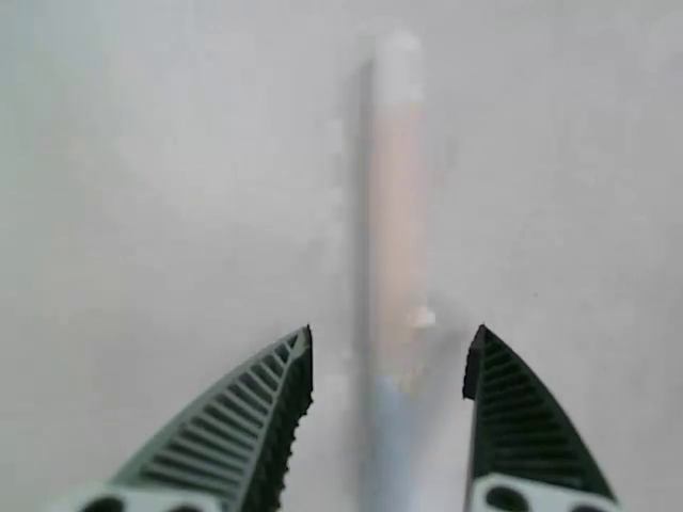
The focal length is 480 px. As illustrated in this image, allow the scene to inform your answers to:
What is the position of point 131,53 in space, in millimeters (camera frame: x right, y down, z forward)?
(-63, -61, 145)

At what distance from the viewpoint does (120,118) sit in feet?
0.492

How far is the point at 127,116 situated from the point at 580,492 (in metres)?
0.151

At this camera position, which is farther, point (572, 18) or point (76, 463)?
point (76, 463)

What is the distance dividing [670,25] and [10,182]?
0.202 m

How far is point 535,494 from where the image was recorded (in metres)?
0.076

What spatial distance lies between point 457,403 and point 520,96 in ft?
0.320

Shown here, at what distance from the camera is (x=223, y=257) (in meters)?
0.156

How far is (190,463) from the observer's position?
0.275 feet

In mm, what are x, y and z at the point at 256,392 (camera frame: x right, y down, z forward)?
(-19, 29, 104)

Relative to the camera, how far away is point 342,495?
17.4 cm

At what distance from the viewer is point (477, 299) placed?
15.0 centimetres

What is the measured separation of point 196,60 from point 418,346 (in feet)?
0.367

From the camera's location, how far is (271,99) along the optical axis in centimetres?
14.4

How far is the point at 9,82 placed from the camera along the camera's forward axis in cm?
15.2

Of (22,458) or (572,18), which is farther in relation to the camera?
(22,458)

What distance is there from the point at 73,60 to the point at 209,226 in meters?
0.064

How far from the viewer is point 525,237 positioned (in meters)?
0.144

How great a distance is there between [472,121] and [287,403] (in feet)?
0.304

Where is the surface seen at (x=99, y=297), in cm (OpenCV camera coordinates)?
(-8.2, 1.3, 16.3)
